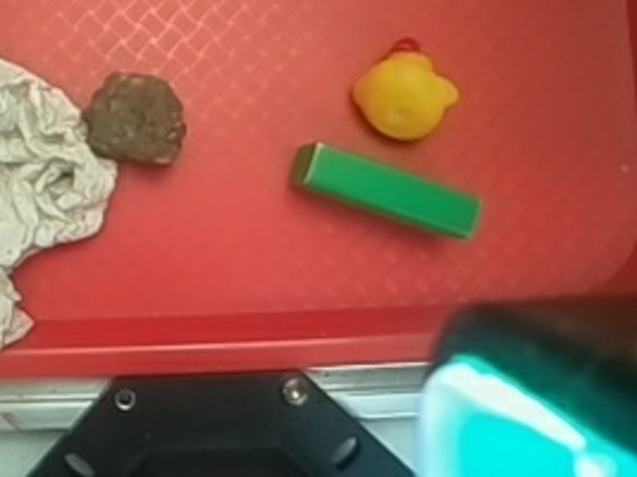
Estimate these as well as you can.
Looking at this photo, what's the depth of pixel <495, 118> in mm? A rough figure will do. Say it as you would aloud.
three hundred fifteen millimetres

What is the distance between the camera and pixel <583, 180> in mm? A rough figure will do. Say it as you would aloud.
three hundred twenty-four millimetres

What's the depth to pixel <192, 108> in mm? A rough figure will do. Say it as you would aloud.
two hundred eighty-eight millimetres

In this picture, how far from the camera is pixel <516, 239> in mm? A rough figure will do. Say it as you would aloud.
three hundred eighteen millimetres

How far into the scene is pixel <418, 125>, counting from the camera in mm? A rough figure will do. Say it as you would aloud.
two hundred ninety-one millimetres

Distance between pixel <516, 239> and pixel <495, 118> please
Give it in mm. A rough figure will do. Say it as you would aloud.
forty-seven millimetres

